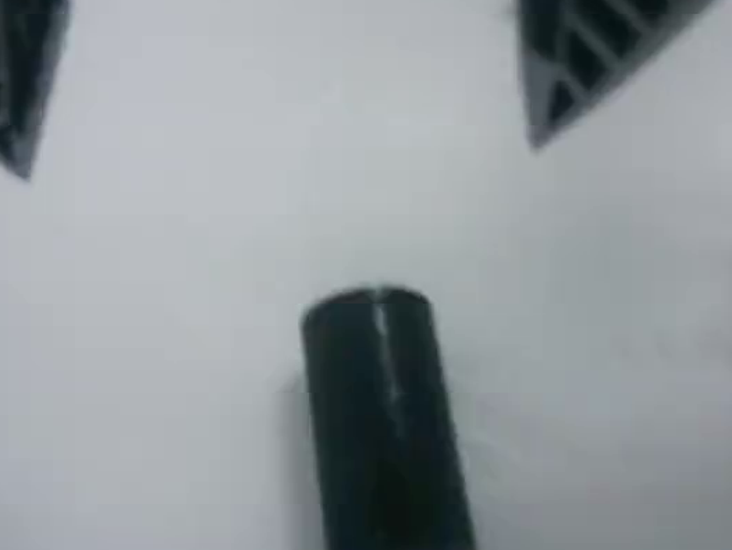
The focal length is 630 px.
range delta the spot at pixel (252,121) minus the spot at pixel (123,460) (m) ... -0.04
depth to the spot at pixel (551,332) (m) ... 0.18
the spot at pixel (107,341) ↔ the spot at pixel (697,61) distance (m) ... 0.18
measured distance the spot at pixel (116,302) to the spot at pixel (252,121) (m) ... 0.07
